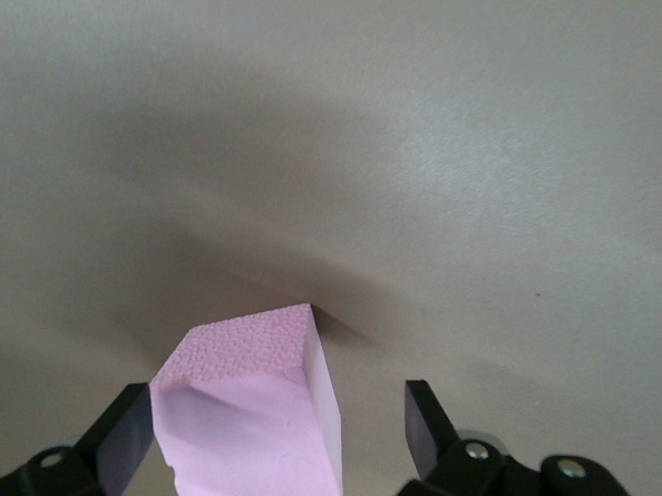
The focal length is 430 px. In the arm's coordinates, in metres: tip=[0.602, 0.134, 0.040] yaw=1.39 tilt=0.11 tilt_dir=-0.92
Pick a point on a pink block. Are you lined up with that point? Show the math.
Pink block: pixel (246, 415)
Spot straight below the gripper: (279, 387)
Gap right in the image: about -0.010 m
Gap up in the image: about -0.003 m
Image right, in the arm's axes = (cos(yaw), sin(yaw)) = (cos(1.39), sin(1.39)) = (0.180, 0.984)
Image up, in the arm's axes = (-sin(yaw), cos(yaw)) = (-0.984, 0.180)
Move = gap right * image right + gap up * image up = -0.010 * (0.180, 0.984) + (-0.003) * (-0.984, 0.180) = (0.001, -0.010) m
Target = tip + move = (0.602, 0.134) + (0.001, -0.010) = (0.603, 0.124) m
Length of the move = sqrt(0.001^2 + (-0.010)^2) = 0.010 m
Lined up (within 0.02 m)? 0.010 < 0.02, so yes
